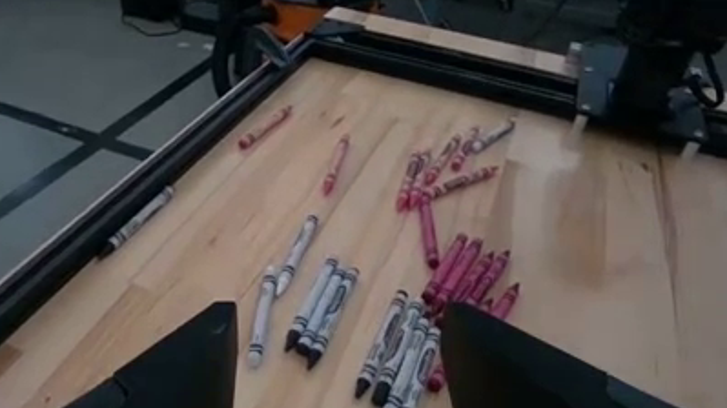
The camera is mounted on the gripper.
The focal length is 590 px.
Which way would you flick the grey crayon @ 303,316, left or right from the camera's view, to shrink its gap to the magenta crayon @ 461,239?
Answer: Right
Splitting the image with a vertical line between the grey crayon @ 303,316 and the magenta crayon @ 461,239, is the magenta crayon @ 461,239 in the right or left part?
Answer: Right
If your eyes travel down the frame, which of the grey crayon @ 303,316 or the magenta crayon @ 461,239 is the final one they meet?
Answer: The grey crayon
